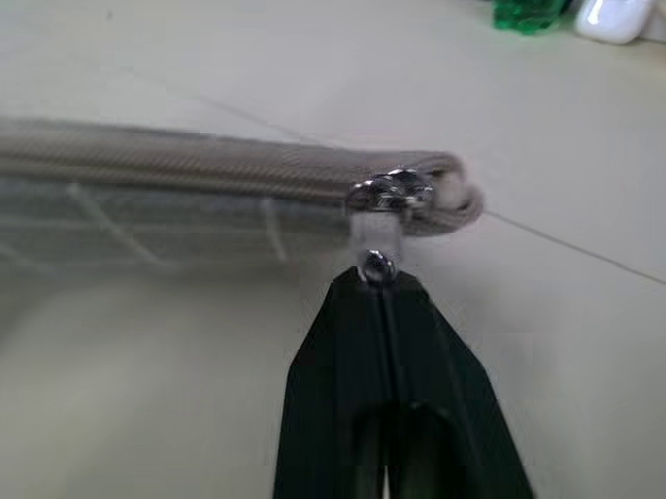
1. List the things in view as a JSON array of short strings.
["black gripper", "metal zipper slider with pull tab", "grey zippered item with a see-through side", "green shiny object", "white glossy object", "pale surface"]
2. Check: pixel 389,224 nearer than 20 centimetres to camera?
yes
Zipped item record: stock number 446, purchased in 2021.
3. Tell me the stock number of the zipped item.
Stock number 446.
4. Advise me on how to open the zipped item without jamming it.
Pull the tab gently along the zipper.
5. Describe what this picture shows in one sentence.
A black gripper is holding the pull tab of a shiny metal zipper on a grey fabric-edged item with a see-through side, above a pale surface.
6. nearer the camera? pixel 389,355 or pixel 603,264
pixel 389,355
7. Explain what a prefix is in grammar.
A prefix is a group of letters added to the start of a word to change its meaning.
8. Looking at this photo, is pixel 591,269 or the metal slider at pixel 390,193 farther from where the picture was taken?
pixel 591,269
